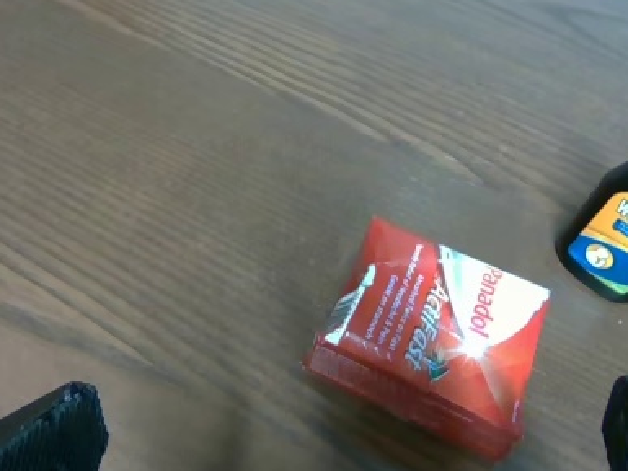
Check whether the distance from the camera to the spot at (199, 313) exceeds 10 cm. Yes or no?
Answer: yes
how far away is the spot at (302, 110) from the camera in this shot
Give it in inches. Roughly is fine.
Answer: 13 in
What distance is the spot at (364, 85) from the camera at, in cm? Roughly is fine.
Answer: 35 cm
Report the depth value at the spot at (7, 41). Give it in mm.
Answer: 333 mm
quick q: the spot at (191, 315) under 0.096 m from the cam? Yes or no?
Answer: no
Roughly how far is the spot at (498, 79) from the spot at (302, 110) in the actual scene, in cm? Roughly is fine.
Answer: 15 cm
